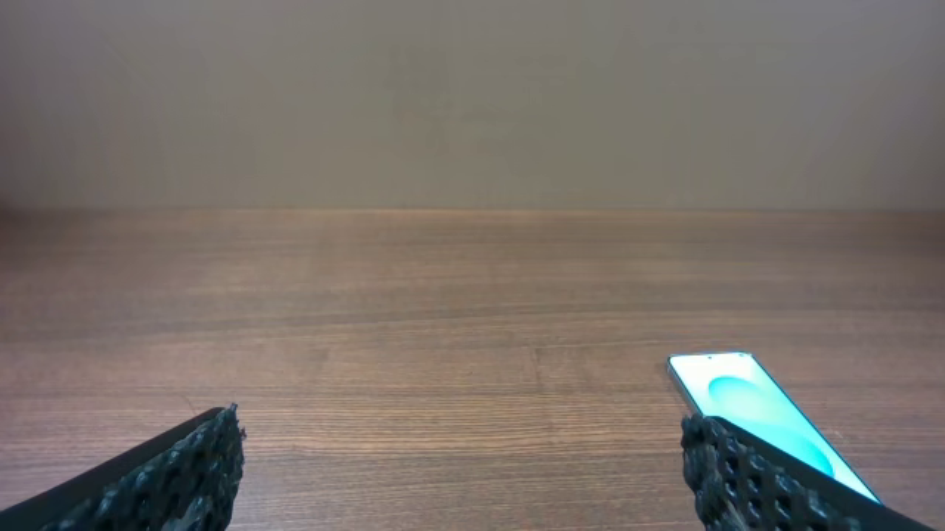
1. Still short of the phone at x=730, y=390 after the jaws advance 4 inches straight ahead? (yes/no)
yes
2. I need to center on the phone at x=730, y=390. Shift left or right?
For the phone at x=730, y=390, it's right.
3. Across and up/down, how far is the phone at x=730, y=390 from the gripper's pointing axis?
The gripper should go 7.2 inches right and 6.2 inches down.
